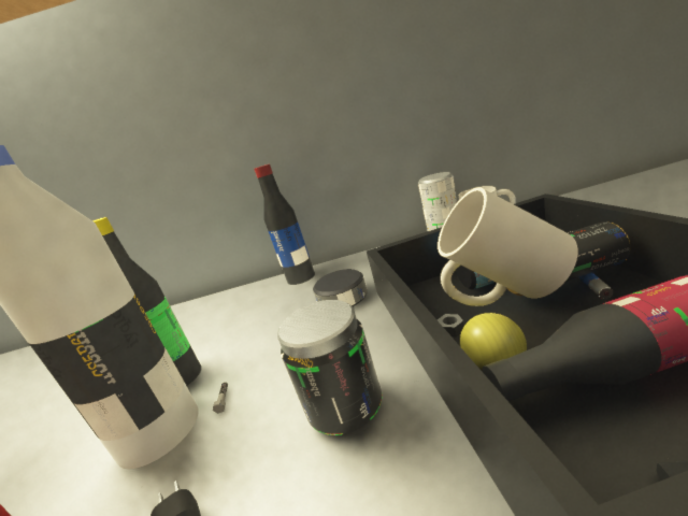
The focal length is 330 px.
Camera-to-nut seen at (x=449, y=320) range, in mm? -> Around 393 millimetres.
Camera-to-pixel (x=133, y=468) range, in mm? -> Around 328 millimetres.
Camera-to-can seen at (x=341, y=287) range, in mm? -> Around 501 millimetres.
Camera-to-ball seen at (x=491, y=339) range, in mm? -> Around 284 millimetres.
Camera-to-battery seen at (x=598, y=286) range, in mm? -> Around 368 millimetres.
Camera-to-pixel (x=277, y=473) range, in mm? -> Around 280 millimetres.
